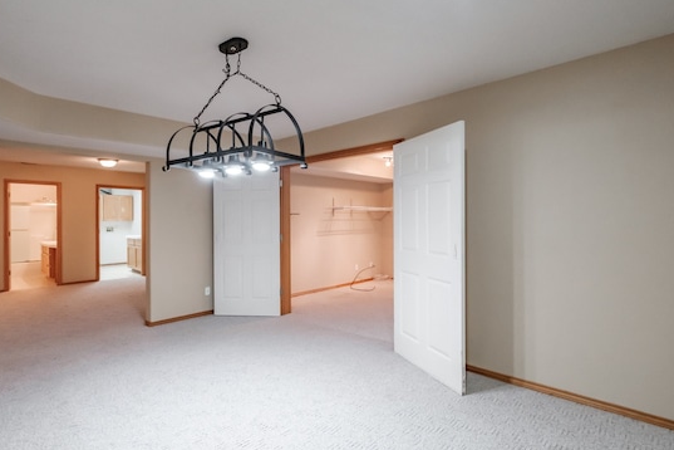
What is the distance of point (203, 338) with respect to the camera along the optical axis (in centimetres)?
404

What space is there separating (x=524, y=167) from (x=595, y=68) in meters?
0.81

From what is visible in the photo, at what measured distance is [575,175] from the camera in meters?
2.80

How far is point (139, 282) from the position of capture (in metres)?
7.59

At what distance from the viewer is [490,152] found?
10.5 ft

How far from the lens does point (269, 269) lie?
5061mm

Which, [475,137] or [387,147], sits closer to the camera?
[475,137]

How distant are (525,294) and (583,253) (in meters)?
0.53

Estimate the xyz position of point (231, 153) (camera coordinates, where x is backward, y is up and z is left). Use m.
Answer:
(-1.98, 0.40, 0.60)

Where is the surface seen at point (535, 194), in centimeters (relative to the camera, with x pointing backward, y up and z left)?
(-298, 25, -157)

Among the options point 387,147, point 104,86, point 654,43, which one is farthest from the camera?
point 387,147

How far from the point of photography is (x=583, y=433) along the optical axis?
7.92 feet

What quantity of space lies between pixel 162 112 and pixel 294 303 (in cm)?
345

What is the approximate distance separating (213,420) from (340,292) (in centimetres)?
447

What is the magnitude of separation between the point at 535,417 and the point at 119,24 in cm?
367

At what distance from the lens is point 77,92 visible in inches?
120

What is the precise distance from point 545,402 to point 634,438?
514mm

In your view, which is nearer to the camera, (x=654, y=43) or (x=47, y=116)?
(x=654, y=43)

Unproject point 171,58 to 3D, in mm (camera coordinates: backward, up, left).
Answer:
(-2465, 1188, 1188)

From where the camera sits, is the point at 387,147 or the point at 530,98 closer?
the point at 530,98

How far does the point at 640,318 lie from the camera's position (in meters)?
2.58

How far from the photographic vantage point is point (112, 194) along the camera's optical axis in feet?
34.1

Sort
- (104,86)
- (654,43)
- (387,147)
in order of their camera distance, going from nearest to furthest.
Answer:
(654,43)
(104,86)
(387,147)
